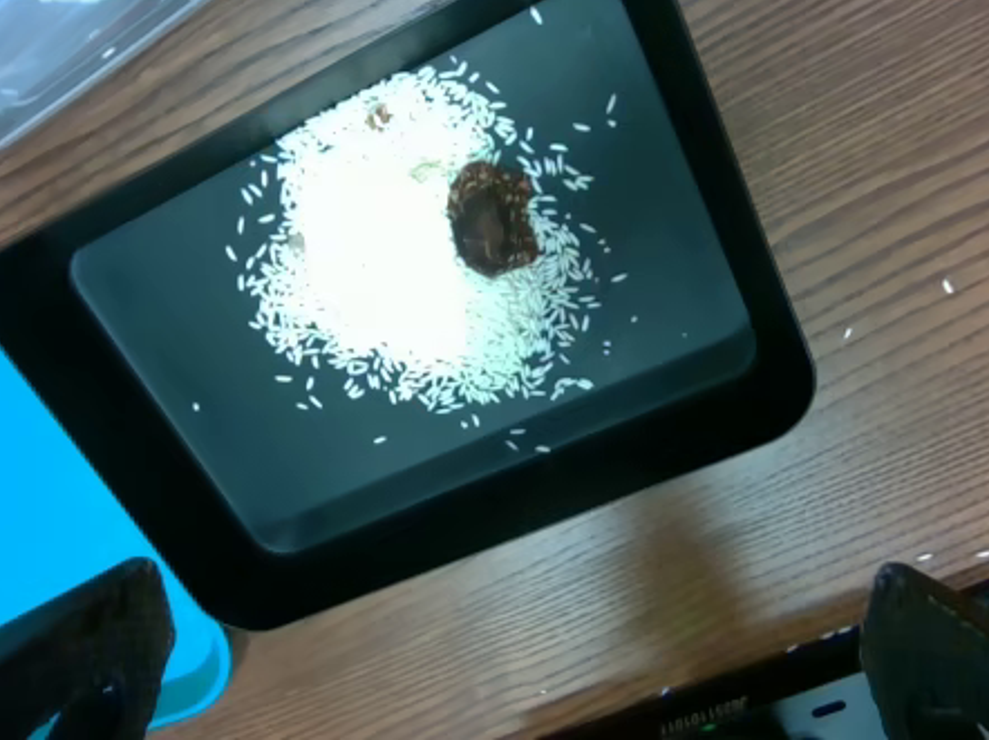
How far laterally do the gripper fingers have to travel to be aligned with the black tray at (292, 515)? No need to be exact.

Left 11 cm

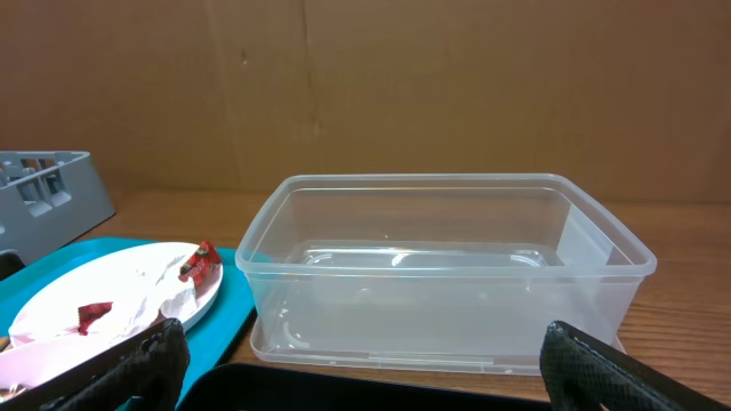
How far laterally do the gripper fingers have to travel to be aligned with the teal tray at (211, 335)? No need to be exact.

Left 14 cm

